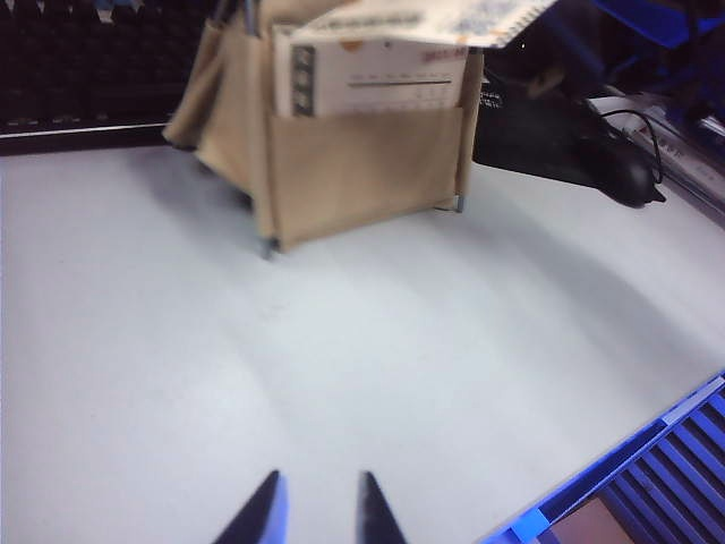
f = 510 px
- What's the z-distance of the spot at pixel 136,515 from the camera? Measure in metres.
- Roughly 0.193 metres from the viewpoint.
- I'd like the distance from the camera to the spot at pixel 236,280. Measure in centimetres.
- The depth is 29.8 centimetres.
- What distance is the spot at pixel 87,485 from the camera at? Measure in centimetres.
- 19.5 centimetres.
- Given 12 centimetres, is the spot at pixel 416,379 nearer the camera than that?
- No.
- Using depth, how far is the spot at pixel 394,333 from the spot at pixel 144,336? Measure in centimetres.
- I get 13.5 centimetres.
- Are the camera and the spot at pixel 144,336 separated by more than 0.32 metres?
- No.
